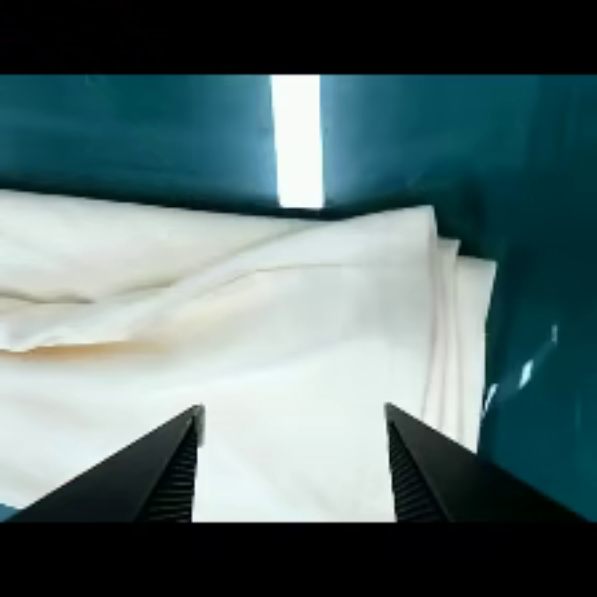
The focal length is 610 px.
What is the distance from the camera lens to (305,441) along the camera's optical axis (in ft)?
0.909

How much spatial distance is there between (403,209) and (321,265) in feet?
0.125

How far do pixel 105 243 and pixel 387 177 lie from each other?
0.127 metres

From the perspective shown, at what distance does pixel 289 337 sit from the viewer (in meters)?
0.254

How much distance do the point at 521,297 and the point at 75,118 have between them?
0.193m

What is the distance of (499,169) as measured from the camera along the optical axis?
203 millimetres

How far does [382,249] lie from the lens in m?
0.225

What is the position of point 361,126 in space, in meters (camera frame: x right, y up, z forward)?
(0.036, 0.072, 0.215)

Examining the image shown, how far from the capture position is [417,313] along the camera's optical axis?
0.228 metres

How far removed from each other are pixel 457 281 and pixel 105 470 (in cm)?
14.8

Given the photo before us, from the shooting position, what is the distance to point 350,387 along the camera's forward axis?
0.254 metres

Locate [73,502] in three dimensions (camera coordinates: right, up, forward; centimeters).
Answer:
(-3.4, -3.1, 11.2)

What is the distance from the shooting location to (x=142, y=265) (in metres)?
0.270

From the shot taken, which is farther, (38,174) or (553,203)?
(38,174)

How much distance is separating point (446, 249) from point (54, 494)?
0.158 meters

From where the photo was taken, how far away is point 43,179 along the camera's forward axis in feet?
0.919

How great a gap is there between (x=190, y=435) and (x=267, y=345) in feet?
0.360

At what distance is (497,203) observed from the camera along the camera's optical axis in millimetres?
208

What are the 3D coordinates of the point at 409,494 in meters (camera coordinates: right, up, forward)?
(0.035, -0.038, 0.141)
